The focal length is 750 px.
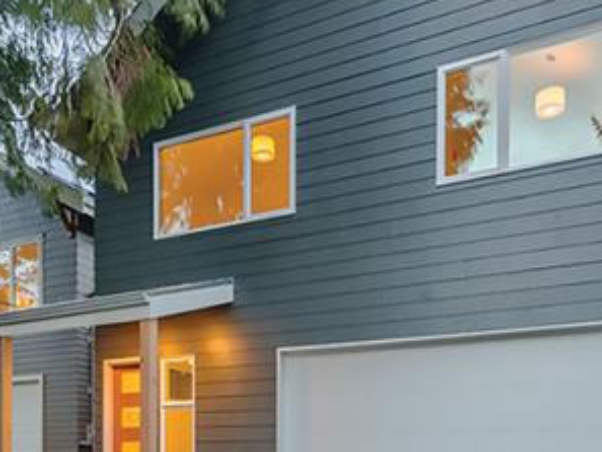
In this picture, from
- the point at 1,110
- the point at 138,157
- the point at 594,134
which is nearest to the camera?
the point at 594,134

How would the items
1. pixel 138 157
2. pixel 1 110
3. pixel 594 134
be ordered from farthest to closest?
pixel 138 157 > pixel 1 110 > pixel 594 134

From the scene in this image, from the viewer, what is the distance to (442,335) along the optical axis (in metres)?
6.33

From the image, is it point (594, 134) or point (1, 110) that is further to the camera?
point (1, 110)

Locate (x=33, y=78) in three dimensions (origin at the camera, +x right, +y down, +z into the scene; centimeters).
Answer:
(-244, -135, 686)

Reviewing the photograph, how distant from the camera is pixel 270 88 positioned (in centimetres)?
757

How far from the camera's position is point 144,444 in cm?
621

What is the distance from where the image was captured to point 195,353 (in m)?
7.74

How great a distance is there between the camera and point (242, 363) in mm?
7406

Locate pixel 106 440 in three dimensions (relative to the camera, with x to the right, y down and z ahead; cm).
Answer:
(-213, 235, 830)

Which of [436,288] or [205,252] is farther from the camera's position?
[205,252]

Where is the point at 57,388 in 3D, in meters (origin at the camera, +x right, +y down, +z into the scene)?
(-3.84, 2.56, 11.98)

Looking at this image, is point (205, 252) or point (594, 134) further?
point (205, 252)

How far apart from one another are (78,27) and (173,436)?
4363mm

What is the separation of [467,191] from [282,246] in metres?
1.93

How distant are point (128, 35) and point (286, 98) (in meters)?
1.64

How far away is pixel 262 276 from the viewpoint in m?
7.42

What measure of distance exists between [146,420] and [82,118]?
268cm

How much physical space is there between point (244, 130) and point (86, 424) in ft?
20.2

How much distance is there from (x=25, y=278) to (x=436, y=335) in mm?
8406

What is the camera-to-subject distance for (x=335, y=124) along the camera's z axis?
23.3ft

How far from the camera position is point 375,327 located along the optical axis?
6693 millimetres

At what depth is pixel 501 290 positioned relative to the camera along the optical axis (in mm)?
6083
